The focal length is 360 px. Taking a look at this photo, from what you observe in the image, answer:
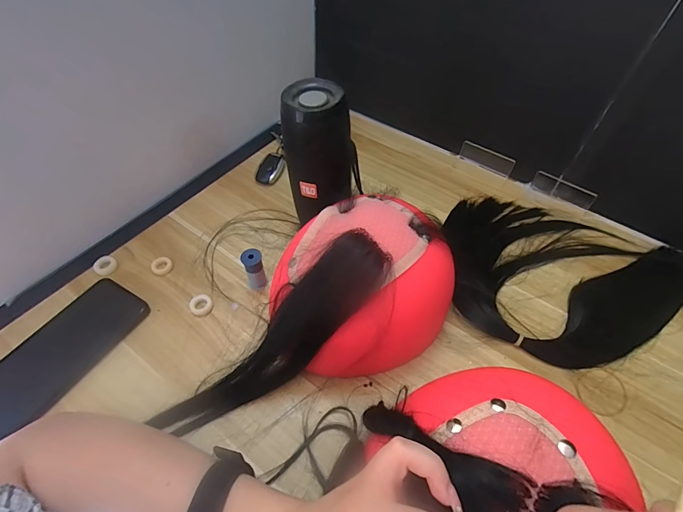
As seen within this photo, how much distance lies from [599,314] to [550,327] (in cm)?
6.1

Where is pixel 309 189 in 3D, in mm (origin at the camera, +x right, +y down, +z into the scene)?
(-34, -71, 383)

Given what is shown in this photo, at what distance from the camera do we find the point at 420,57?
1.863 feet

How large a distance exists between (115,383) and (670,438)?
520 mm

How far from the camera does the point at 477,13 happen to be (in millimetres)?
537

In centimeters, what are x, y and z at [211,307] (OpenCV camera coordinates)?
(-14.5, 5.8, 39.6)

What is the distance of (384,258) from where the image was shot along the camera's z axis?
0.946 ft

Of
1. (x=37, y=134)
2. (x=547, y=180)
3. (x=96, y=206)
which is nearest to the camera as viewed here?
(x=37, y=134)

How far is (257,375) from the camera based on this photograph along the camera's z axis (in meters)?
0.320

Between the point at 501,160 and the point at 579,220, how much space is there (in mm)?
135

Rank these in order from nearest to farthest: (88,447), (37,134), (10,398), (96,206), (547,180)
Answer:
(37,134)
(88,447)
(10,398)
(96,206)
(547,180)

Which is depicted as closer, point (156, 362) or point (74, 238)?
point (156, 362)

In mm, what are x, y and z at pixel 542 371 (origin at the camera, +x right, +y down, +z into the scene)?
(203, 117, 360)

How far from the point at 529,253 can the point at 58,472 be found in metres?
0.512

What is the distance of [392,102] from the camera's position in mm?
603

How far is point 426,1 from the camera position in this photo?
523 mm

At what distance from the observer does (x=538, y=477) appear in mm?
198

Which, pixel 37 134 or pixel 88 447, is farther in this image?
pixel 88 447

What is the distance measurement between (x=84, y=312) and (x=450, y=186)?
0.492 meters

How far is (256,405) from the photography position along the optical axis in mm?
334

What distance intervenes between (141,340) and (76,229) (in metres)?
0.144

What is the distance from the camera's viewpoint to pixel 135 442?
1.017ft

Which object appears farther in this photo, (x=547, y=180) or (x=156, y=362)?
(x=547, y=180)
